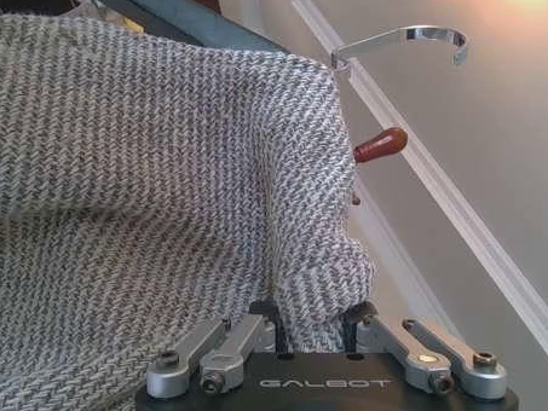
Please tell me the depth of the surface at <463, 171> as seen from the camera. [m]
roughly 2.872 m

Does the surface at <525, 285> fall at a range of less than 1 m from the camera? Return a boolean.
false

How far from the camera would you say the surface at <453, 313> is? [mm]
roughly 3484 mm

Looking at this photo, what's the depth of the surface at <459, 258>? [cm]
roughly 306.8 cm

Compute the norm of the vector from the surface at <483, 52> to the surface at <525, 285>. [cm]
roughly 134.4 cm

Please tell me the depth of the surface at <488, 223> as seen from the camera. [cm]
roughly 283.6 cm

